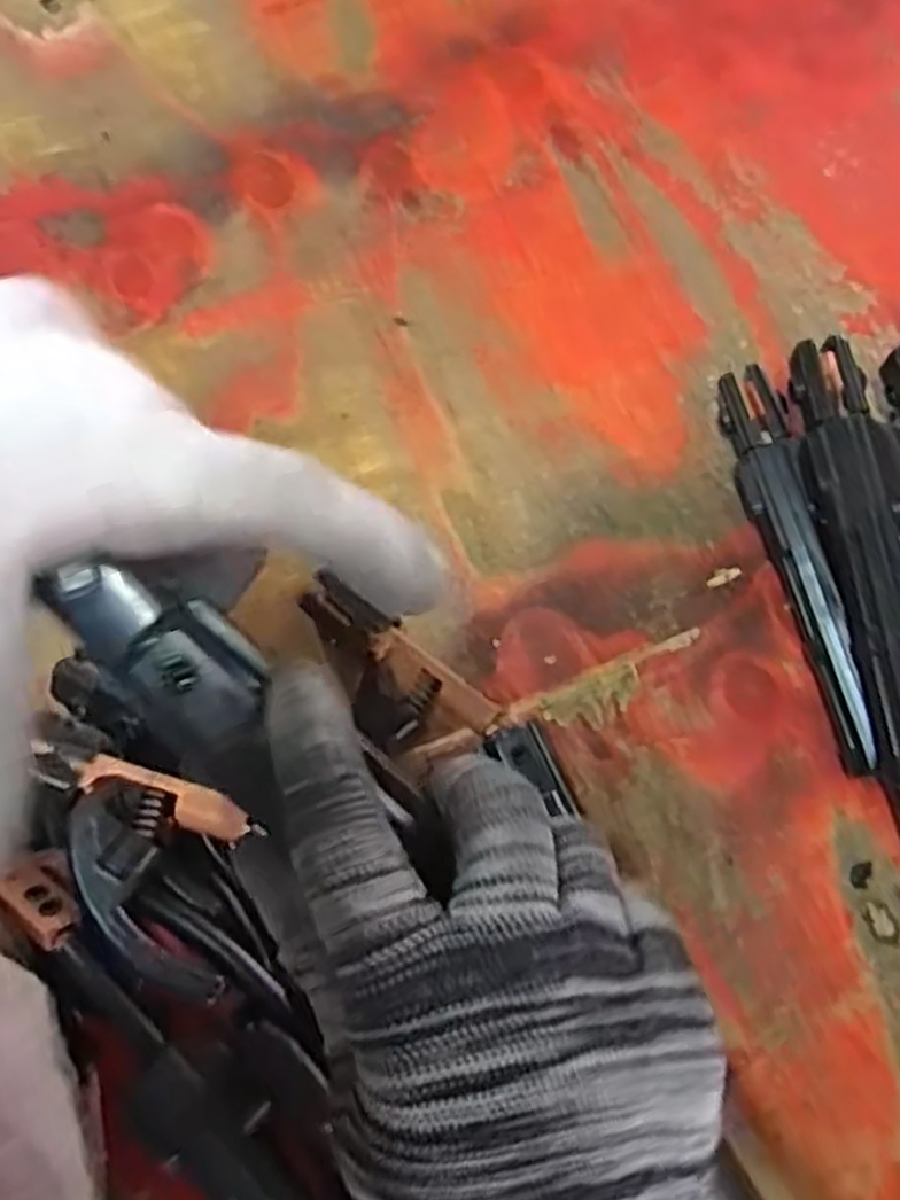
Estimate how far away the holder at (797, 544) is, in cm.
41.9
